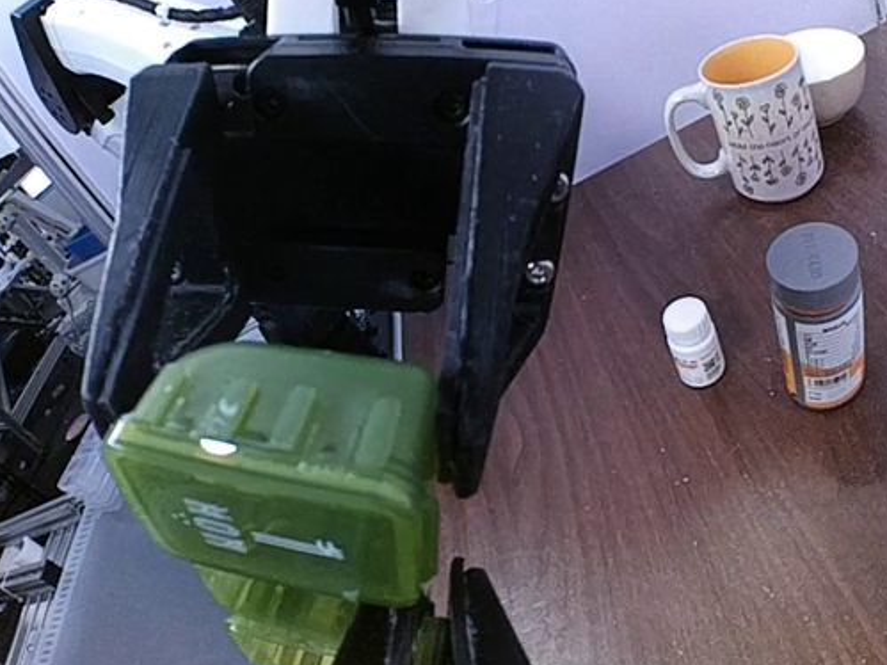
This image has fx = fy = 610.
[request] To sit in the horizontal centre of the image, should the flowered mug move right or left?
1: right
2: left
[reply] 2: left
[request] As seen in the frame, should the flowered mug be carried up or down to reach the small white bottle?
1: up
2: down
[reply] 2: down
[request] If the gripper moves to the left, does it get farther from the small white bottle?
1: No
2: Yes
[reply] 2: Yes
